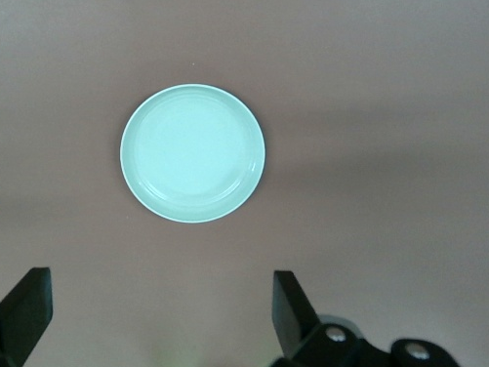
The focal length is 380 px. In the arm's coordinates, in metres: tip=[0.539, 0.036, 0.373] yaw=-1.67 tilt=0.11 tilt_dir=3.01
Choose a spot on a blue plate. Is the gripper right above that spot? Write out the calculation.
Blue plate: pixel (191, 142)
Where the gripper would land: (180, 123)
Error right in the picture ≈ 0.015 m
Error up in the picture ≈ -0.027 m
Picture right, in the arm's axes = (cos(yaw), sin(yaw)) = (cos(-1.67), sin(-1.67)) = (-0.099, -0.995)
Picture up, in the arm's axes = (-sin(yaw), cos(yaw)) = (0.995, -0.099)
Move = error right × picture right + error up × picture up = 0.015 × (-0.099, -0.995) + (-0.027) × (0.995, -0.099) = (-0.028, -0.012) m
Target = tip + move = (0.539, 0.036) + (-0.028, -0.012) = (0.511, 0.024) m
Distance to move = √((-0.028)² + (-0.012)²) = 0.030 m
Lined up (within 0.02 m)? 0.030 ≥ 0.02, so no
